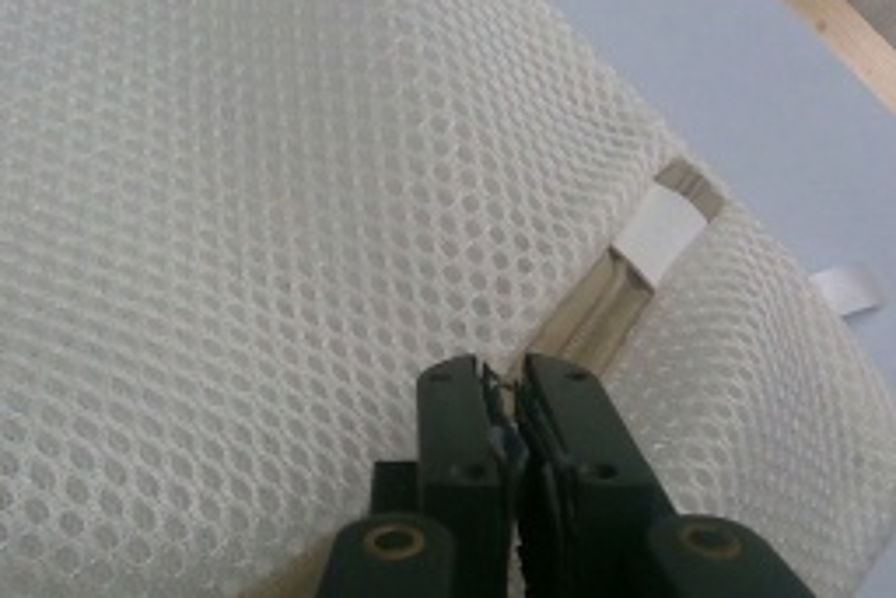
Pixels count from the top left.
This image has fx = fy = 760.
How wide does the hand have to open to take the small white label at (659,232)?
1.2 centimetres
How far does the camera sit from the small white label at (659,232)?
14.9 centimetres
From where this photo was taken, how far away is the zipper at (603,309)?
13.3 centimetres
